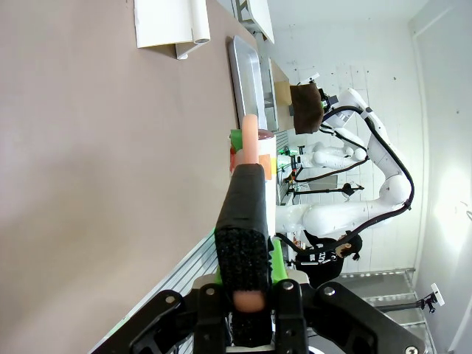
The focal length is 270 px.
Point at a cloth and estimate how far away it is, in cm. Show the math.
Location: (307, 106)
Endpoints: (292, 109), (322, 106)
Apparent span = √((322 - 292)² + (109 - 106)²) = 30 px
Real span ≈ 9.2 cm
Distance = focal length · real span / apparent span = 270 · 9.2 / 30 = 82.8 cm
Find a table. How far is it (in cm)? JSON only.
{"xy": [103, 170], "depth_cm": 28.6}
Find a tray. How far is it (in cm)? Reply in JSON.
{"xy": [246, 74], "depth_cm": 89.4}
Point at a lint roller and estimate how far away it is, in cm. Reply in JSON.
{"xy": [250, 147], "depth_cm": 17.8}
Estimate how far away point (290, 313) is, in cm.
9.1
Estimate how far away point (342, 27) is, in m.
3.465
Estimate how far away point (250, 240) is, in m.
0.099
